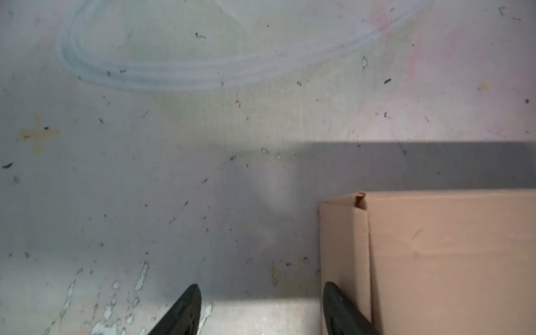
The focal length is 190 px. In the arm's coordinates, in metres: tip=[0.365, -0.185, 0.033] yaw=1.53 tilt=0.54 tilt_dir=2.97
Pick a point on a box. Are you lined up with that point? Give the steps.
Box: at (428, 257)
Going straight down, the gripper lands at: (255, 271)
Gap right in the image ≈ 0.069 m
Gap up in the image ≈ 0.020 m
Image right, in the arm's axes = (cos(yaw), sin(yaw)) = (cos(1.53), sin(1.53)) = (0.041, 0.999)
Image up, in the arm's axes = (-sin(yaw), cos(yaw)) = (-0.999, 0.041)
Move = gap right × image right + gap up × image up = 0.069 × (0.041, 0.999) + 0.020 × (-0.999, 0.041) = (-0.017, 0.070) m
Goal = tip + move = (0.365, -0.185) + (-0.017, 0.070) = (0.348, -0.115) m
Distance to move = √((-0.017)² + 0.070²) = 0.072 m
Lined up (within 0.02 m)? 0.072 ≥ 0.02, so no
